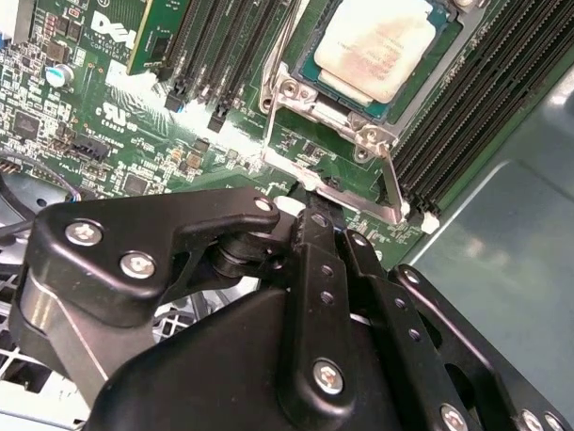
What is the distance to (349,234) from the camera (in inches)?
5.01

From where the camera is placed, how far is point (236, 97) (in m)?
0.180

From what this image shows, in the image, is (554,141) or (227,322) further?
(554,141)

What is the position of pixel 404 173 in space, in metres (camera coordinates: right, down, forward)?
(0.064, -0.023, 0.202)

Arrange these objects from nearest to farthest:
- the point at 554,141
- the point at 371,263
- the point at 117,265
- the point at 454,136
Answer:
the point at 117,265 < the point at 371,263 < the point at 554,141 < the point at 454,136

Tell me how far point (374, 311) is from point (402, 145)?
12.5 centimetres

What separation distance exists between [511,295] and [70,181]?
225 millimetres

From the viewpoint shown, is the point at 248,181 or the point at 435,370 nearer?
the point at 435,370

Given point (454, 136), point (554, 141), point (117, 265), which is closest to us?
point (117, 265)

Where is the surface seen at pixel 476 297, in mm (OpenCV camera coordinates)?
(90, 39, 175)

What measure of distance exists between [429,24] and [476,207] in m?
0.096

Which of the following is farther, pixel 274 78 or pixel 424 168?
pixel 424 168

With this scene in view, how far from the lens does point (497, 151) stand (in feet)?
0.649

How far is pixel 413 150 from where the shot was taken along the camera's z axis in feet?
0.633

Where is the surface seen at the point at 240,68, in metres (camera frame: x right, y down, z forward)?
(-0.021, -0.068, 0.172)

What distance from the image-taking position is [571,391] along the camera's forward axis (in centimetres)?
12.4

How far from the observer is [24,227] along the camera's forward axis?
0.195 metres

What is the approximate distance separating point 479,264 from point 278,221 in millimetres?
119

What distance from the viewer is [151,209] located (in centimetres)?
8.6

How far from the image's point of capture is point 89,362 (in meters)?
0.062

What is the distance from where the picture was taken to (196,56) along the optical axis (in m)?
0.167

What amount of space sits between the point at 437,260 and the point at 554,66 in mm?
111

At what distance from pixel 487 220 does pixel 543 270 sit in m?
0.043
